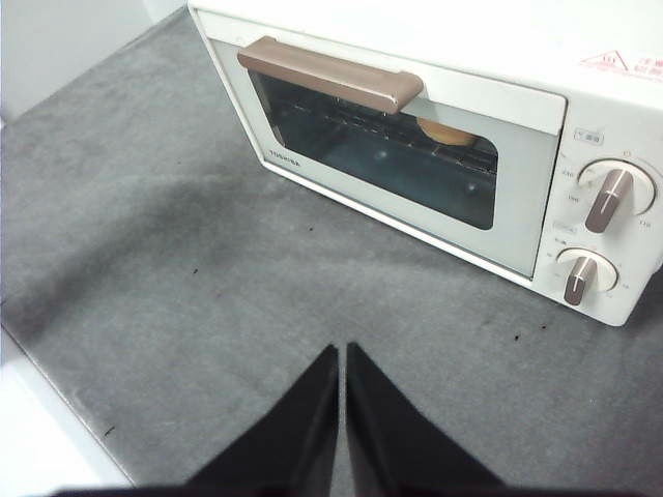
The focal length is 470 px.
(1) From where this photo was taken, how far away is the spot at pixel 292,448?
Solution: 75 millimetres.
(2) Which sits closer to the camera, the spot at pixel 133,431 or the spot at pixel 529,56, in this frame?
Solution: The spot at pixel 529,56.
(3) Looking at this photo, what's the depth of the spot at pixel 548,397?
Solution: 335 millimetres.
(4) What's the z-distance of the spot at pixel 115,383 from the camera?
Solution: 421 millimetres.
